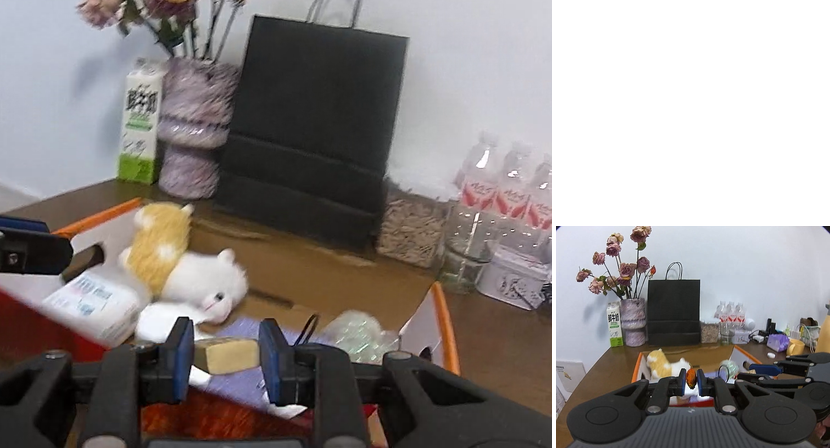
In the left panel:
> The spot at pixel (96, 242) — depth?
approximately 36.1 cm
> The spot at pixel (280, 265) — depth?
approximately 41.4 cm
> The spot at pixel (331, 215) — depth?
approximately 61.7 cm
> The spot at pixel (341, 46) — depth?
approximately 55.6 cm
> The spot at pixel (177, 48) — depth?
approximately 65.0 cm
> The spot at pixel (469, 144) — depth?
approximately 62.9 cm
